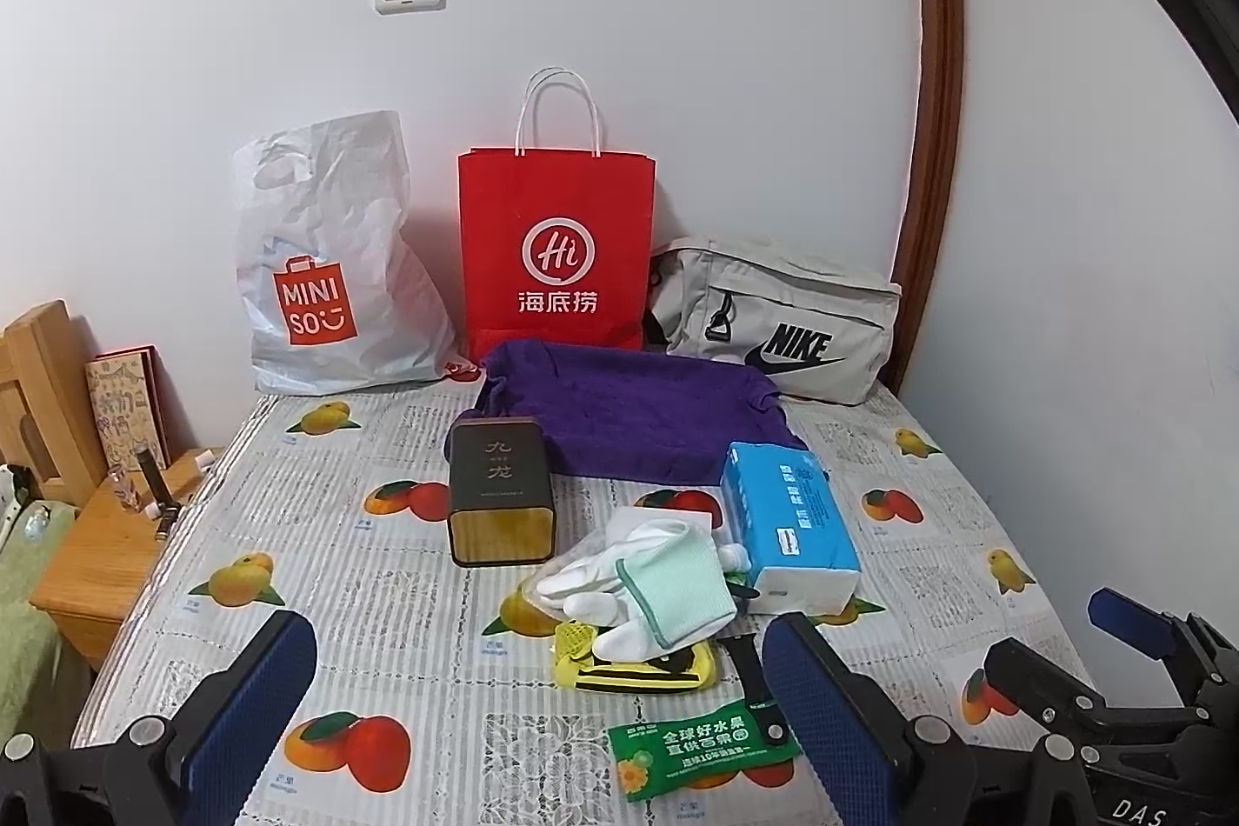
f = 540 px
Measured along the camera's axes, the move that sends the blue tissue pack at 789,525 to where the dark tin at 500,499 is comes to 22.3 cm to the left, 2.1 cm up and 1.4 cm forward.
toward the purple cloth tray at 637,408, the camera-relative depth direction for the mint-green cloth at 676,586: farther
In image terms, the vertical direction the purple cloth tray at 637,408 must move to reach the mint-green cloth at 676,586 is down.
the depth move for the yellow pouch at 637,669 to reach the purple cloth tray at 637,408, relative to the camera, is farther
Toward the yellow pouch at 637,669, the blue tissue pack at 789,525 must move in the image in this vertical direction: down.
